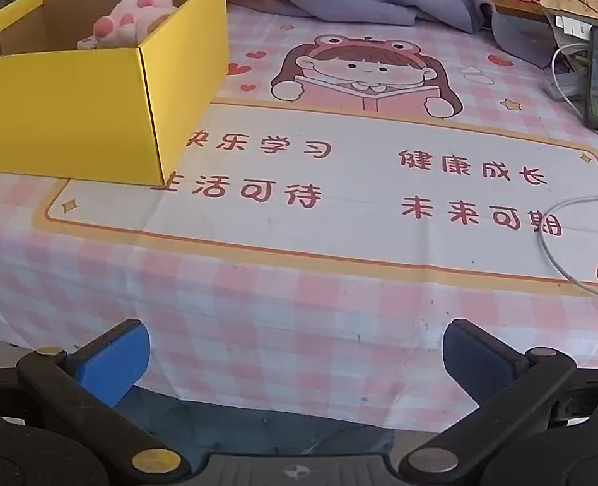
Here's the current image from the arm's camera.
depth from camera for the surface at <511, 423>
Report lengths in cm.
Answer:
6.6 cm
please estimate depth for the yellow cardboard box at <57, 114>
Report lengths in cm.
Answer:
31.6 cm
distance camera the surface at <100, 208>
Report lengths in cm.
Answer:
34.1 cm
